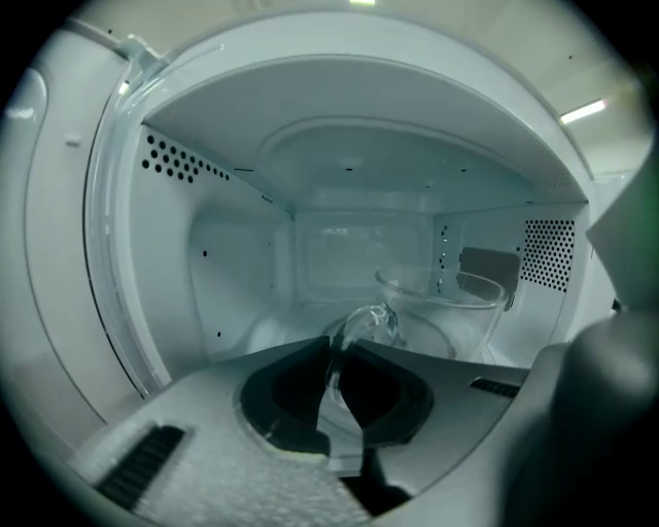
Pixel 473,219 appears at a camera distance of 7 inches.
